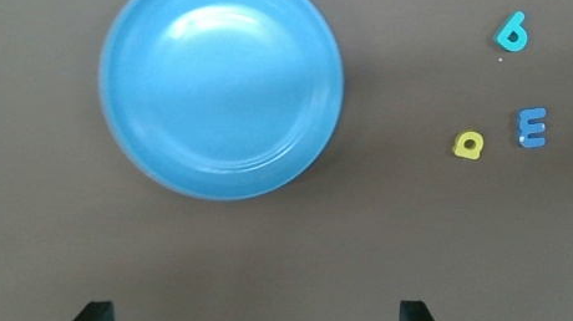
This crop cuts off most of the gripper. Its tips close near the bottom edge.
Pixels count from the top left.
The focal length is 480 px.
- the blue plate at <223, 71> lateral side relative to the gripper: left
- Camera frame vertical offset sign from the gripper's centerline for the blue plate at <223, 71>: up
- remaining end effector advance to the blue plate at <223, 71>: 25.7cm
